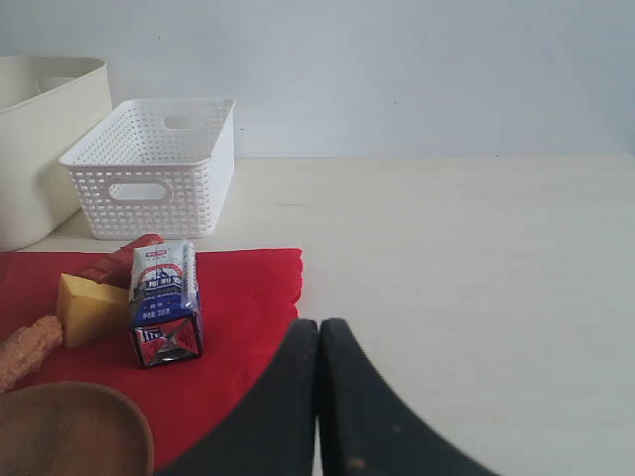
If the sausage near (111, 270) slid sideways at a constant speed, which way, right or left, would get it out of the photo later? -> right
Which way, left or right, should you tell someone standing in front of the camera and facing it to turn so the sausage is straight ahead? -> right
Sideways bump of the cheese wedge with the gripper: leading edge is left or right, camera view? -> left
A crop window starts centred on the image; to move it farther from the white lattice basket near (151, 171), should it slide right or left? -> right
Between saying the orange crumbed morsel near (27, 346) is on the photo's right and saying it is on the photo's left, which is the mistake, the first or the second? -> the first
